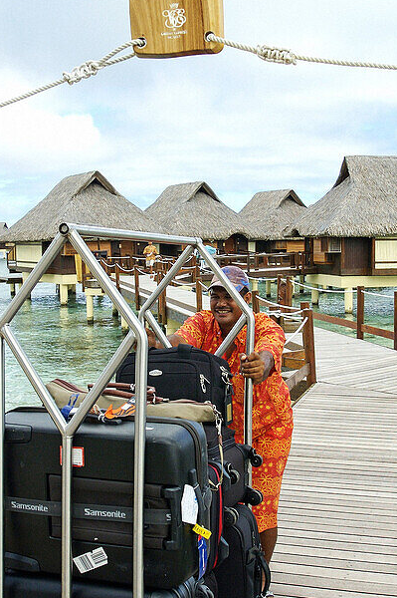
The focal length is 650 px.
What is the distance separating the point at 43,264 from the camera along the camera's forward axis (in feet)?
6.66

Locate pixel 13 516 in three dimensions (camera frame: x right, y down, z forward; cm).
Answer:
(-58, 69, 205)

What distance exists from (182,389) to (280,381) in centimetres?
78

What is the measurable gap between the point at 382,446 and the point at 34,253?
3124cm

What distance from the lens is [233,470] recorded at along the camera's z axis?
2.48 m

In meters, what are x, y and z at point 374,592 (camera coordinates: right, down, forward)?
(0.99, 1.64, 3.66)

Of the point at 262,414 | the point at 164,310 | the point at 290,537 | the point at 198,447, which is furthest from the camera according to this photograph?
the point at 164,310

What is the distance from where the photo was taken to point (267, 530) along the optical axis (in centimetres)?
332

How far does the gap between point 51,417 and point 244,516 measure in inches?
39.2

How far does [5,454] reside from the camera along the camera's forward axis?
2039 mm

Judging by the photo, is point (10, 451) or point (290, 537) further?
point (290, 537)

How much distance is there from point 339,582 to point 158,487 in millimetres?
2390

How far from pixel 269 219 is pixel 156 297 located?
39349 millimetres

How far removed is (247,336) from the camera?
10.2 ft

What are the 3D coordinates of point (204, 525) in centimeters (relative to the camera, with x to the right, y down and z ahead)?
(2, 72, 207)

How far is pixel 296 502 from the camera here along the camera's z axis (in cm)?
509

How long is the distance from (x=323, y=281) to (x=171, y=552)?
30787 mm

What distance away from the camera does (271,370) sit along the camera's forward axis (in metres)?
3.12

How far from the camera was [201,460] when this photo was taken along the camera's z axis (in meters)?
2.02

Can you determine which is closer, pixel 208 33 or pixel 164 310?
pixel 208 33

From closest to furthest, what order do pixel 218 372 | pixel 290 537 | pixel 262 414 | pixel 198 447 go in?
pixel 198 447 < pixel 218 372 < pixel 262 414 < pixel 290 537

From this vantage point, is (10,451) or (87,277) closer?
(10,451)

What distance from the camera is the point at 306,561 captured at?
406 cm
